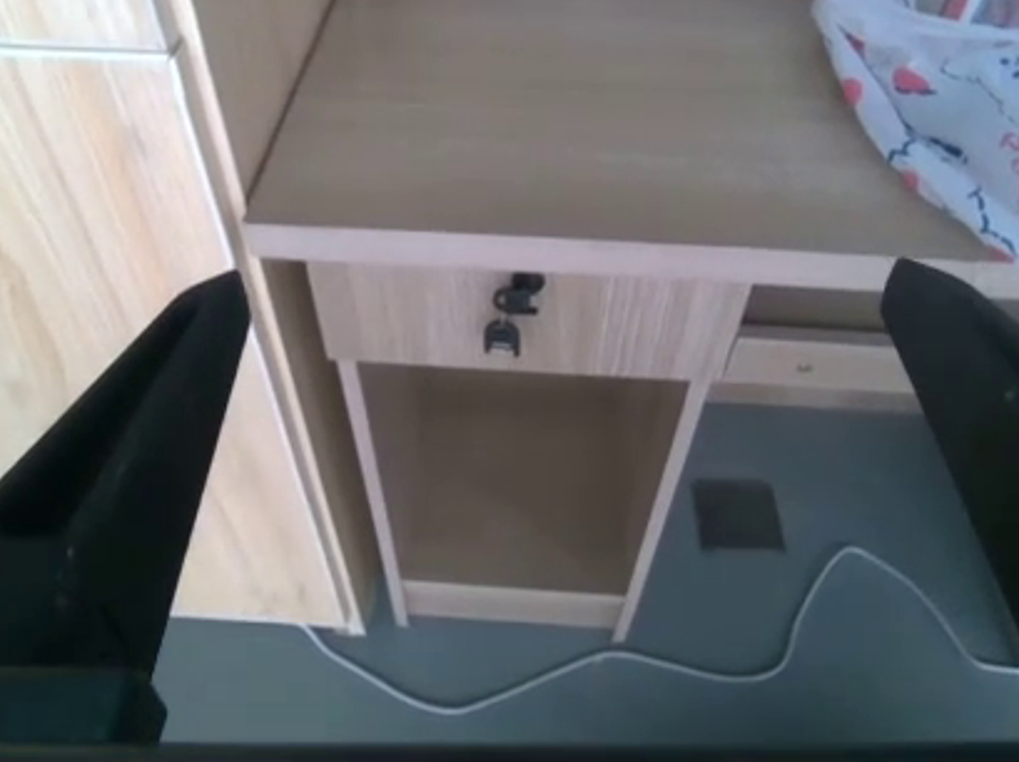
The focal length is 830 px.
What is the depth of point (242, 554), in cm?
82.5
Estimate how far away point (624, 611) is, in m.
0.935
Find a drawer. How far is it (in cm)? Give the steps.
Position in the image: (404, 315)
Edges: (320, 313), (733, 332)
Span in the image = √((733 - 320)² + (332 - 313)²) = 413 px
Actual span ≈ 28.2 cm
Depth = focal length × actual span / span in the image = 830 × 28.2 / 413 = 56.7 cm
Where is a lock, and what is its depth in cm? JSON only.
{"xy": [499, 329], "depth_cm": 54.3}
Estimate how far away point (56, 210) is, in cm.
50.4
